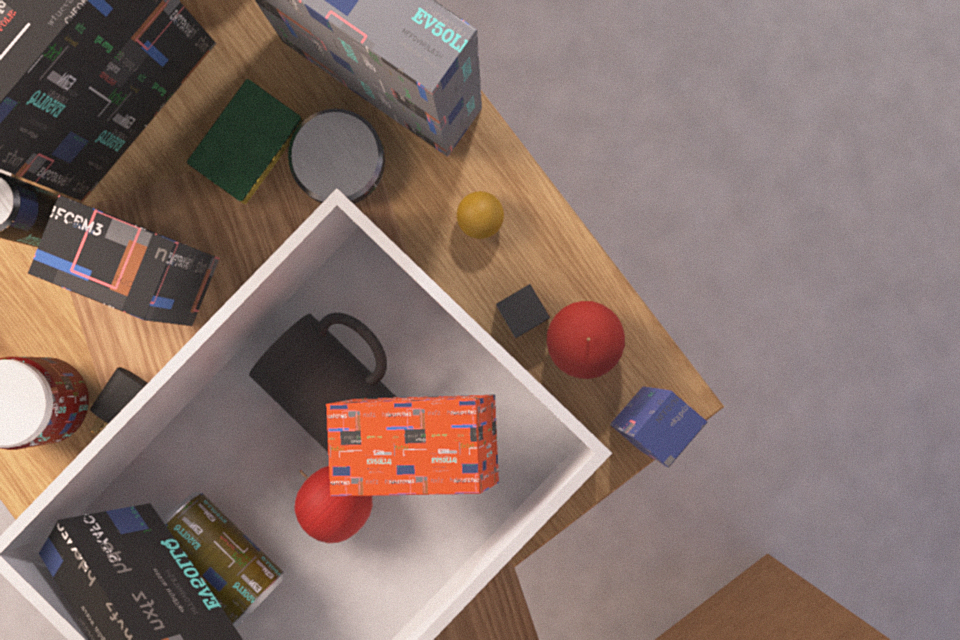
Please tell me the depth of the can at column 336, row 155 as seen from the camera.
120 centimeters.
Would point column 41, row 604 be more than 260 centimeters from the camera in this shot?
No.
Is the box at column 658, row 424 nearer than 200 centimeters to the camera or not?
Yes.
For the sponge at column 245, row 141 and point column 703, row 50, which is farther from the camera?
Point column 703, row 50.
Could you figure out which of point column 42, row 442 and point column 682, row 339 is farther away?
Point column 682, row 339.
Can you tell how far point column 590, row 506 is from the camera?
122 centimeters.
